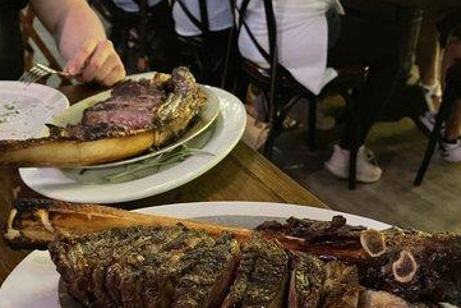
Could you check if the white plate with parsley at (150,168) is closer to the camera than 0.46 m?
No

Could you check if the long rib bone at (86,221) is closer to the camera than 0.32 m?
No

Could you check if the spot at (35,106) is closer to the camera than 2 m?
Yes

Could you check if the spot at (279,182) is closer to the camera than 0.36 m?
No

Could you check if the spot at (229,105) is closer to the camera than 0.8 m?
No

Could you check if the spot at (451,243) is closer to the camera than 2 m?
Yes

